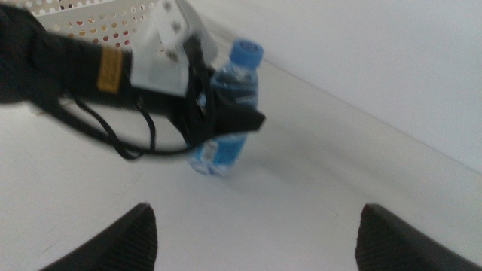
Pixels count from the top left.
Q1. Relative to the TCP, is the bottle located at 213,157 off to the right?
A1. No

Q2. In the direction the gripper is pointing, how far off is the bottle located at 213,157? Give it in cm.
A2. 25 centimetres

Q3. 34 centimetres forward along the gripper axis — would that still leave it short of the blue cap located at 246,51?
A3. No

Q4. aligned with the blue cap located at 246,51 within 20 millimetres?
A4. No

